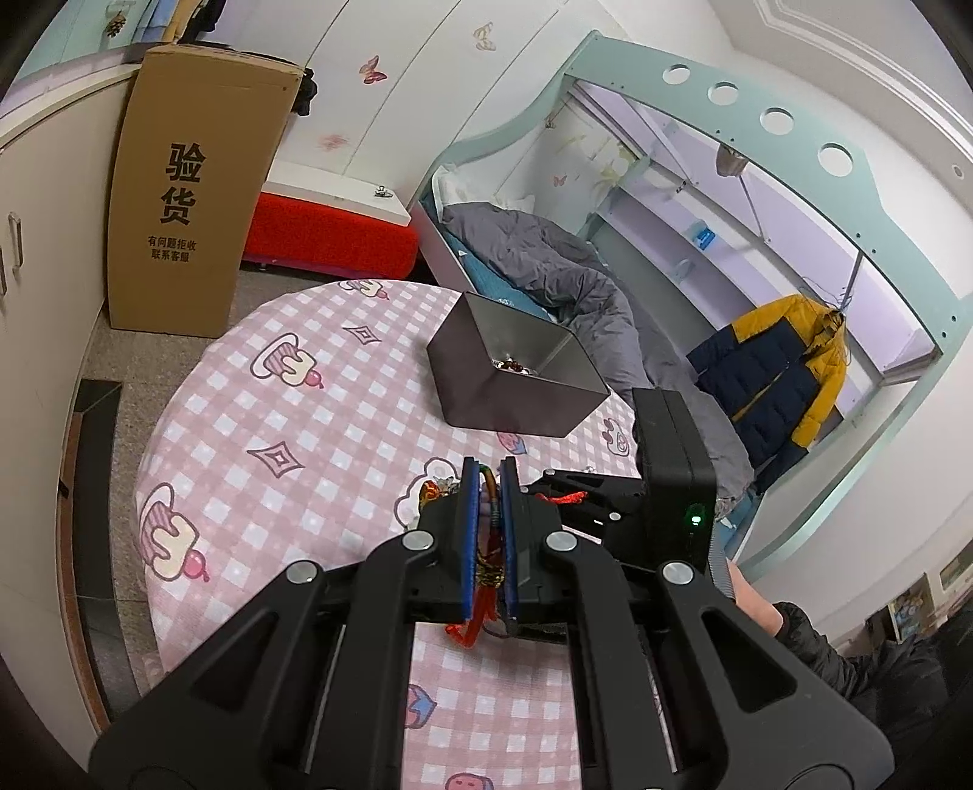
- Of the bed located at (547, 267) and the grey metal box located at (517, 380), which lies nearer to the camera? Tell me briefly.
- The grey metal box, I think.
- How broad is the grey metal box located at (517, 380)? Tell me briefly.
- Roughly 162 mm.
